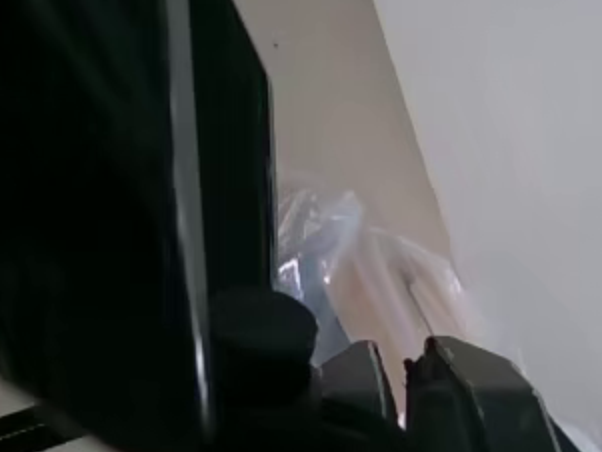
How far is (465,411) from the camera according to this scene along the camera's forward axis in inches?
2.75

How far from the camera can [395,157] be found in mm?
645

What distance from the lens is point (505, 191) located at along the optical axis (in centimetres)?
82.6

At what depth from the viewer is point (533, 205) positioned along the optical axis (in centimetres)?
82.7

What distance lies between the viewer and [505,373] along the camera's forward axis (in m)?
0.079

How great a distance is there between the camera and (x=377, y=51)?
28.25 inches

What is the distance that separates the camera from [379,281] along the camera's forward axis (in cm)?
42.7

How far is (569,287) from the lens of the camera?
2.814ft

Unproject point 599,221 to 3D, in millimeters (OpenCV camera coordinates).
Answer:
(311, -5, 820)

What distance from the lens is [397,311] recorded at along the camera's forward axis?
42.8cm

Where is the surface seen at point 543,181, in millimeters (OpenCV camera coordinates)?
(249, -46, 814)

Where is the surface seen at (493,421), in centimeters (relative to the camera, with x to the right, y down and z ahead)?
(1.7, 1.7, 6.7)
